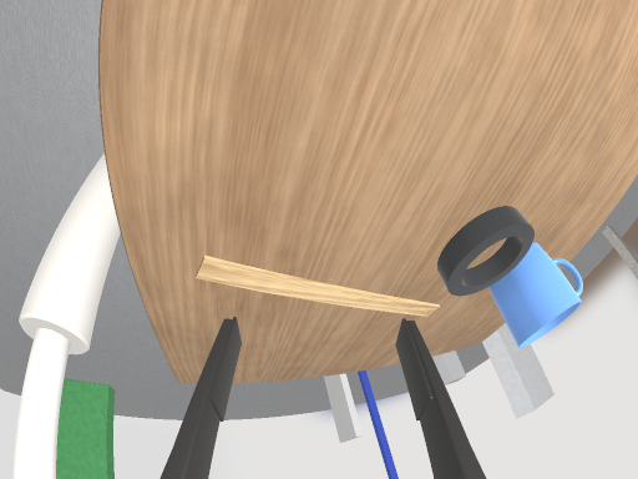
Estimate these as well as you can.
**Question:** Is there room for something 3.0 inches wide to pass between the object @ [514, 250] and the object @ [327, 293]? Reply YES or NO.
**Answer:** NO

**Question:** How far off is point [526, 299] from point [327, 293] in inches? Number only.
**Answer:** 9.0

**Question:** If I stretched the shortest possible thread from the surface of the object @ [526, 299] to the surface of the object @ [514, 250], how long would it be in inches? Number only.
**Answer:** 0.5

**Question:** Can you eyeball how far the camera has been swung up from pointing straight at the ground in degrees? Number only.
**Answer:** 48

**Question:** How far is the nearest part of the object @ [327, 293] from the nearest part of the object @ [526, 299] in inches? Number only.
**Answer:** 2.9

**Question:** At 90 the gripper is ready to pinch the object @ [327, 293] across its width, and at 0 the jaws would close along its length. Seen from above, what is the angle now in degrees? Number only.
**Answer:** 31

